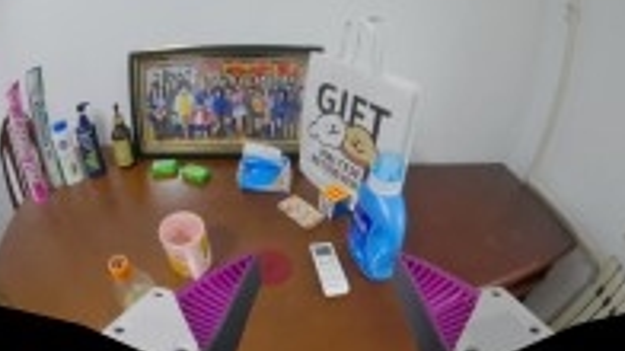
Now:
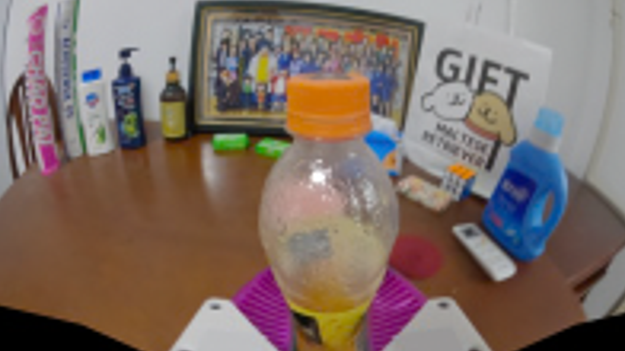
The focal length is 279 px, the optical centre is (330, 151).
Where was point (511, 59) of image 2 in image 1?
[375, 95]
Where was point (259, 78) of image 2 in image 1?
[183, 112]
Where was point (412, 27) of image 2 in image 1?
[311, 54]
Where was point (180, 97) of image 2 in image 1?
[125, 135]
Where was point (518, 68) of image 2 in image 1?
[380, 105]
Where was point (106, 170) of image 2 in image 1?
[81, 195]
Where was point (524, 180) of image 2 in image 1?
[364, 216]
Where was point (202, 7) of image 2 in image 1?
[134, 58]
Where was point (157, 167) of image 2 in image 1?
[113, 193]
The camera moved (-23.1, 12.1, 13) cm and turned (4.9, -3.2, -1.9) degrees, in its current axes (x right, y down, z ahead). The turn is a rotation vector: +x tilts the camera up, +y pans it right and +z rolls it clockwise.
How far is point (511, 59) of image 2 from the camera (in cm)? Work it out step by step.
In image 1: (375, 95)
Lens distortion: too large to triangulate
Depth by eye ≈ 44.6 cm
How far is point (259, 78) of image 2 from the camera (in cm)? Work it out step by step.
In image 1: (183, 112)
Lens distortion: too large to triangulate
Depth by eye ≈ 68.6 cm
